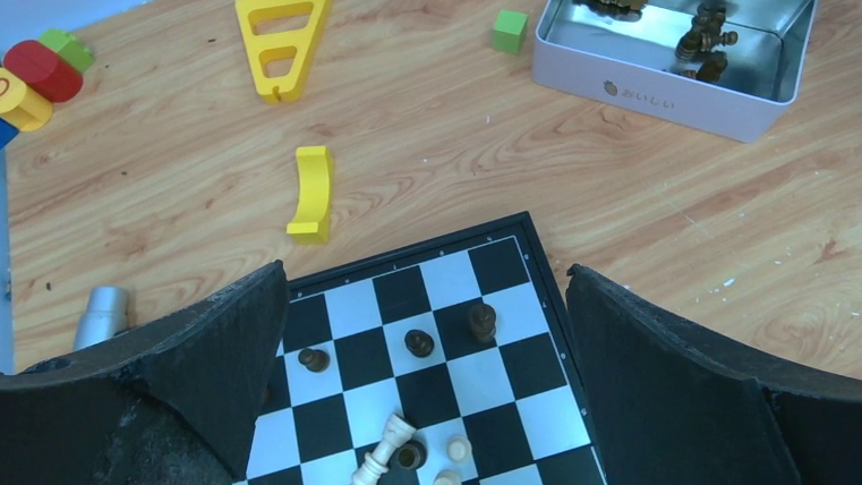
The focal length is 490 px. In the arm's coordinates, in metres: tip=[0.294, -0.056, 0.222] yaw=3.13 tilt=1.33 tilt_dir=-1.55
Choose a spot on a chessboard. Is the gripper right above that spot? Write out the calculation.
Chessboard: at (494, 391)
Where the gripper would land: (469, 365)
Gap right in the picture ≈ 0.015 m
Gap up in the picture ≈ -0.017 m
Picture right, in the arm's axes = (cos(yaw), sin(yaw)) = (cos(3.13), sin(3.13)) = (-1.000, 0.012)
Picture up, in the arm's axes = (-sin(yaw), cos(yaw)) = (-0.012, -1.000)
Move = gap right · picture right + gap up · picture up = 0.015 · (-1.000, 0.012) + (-0.017) · (-0.012, -1.000) = (-0.015, 0.017) m
Target = tip + move = (0.294, -0.056) + (-0.015, 0.017) = (0.279, -0.039) m
Distance to move = √((-0.015)² + 0.017²) = 0.023 m
Lined up (within 0.02 m)? 0.023 ≥ 0.02, so no
